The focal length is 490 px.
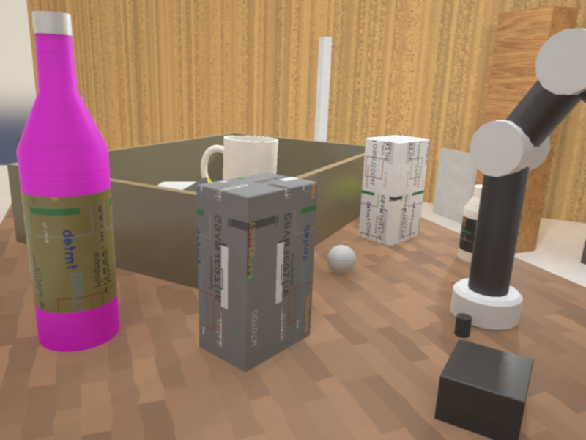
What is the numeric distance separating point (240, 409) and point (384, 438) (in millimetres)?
113

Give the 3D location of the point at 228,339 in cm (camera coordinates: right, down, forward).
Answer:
(-5.8, 10.8, 45.0)

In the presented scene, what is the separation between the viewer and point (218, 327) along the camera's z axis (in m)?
0.46

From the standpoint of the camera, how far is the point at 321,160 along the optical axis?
1140 mm

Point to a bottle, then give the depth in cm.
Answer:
[67, 202], 42.9 cm

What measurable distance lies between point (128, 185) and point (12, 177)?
229mm

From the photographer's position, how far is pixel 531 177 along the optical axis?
2.60m

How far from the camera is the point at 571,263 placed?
2.58m

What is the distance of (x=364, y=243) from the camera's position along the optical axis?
81.4 centimetres

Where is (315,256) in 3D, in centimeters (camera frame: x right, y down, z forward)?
(3.4, 5.5, 74.4)

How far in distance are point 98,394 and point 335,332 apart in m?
0.24

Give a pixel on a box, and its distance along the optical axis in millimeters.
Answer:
[392,188], 780 millimeters

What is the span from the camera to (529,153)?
1.596 feet

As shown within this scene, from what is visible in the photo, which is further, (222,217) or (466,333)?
(466,333)

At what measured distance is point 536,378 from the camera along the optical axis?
1.485 ft

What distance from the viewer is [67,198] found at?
42.8 centimetres

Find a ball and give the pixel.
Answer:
[341, 259]

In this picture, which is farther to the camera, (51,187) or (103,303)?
(103,303)

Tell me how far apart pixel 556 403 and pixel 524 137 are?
24.3cm
